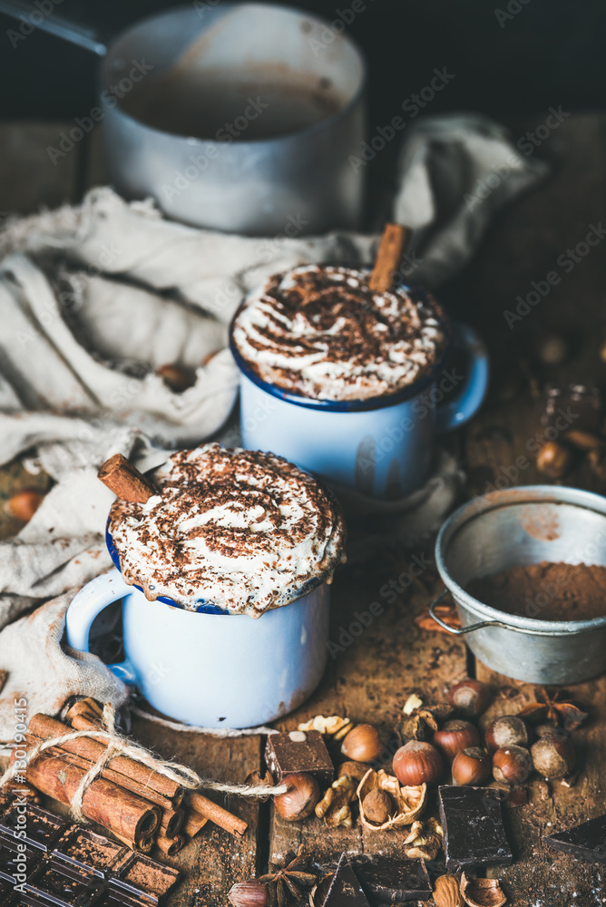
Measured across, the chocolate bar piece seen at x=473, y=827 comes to 2.9 cm.
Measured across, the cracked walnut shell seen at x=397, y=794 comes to 2.5 cm.
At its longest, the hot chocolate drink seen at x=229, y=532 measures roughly 8.5 cm.
